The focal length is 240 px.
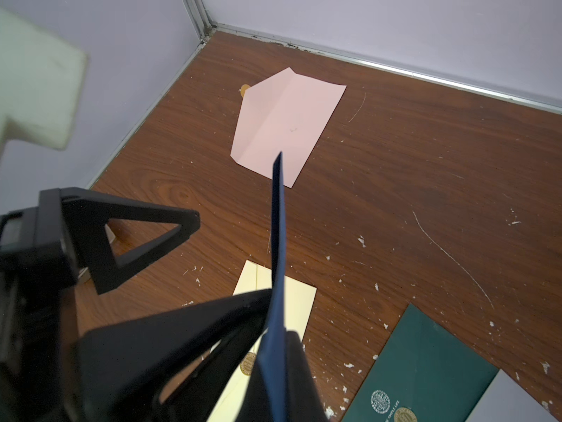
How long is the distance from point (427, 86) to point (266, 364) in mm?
559

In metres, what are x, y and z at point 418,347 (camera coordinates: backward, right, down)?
(-0.309, 0.174, 0.162)

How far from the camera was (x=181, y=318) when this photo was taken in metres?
0.08

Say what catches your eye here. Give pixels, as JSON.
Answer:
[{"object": "blue sheet", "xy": [278, 237]}]

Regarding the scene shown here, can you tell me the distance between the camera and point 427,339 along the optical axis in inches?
12.27

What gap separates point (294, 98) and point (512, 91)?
14.68 inches

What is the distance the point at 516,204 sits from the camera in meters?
0.38

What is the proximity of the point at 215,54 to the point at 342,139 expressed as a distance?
42.3 centimetres

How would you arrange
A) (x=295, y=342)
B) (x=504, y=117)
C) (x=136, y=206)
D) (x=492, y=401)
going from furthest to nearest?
(x=504, y=117) → (x=492, y=401) → (x=136, y=206) → (x=295, y=342)

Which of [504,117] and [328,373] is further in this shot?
[504,117]

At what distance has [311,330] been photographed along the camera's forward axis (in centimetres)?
32.8

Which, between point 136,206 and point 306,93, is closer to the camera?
point 136,206

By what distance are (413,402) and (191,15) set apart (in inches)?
31.84

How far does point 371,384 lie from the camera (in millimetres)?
294

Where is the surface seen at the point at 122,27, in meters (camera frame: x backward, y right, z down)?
(-0.450, -0.317, -0.340)

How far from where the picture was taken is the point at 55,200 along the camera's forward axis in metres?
0.12

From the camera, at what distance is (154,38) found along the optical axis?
0.51 metres

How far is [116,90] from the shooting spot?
481 millimetres
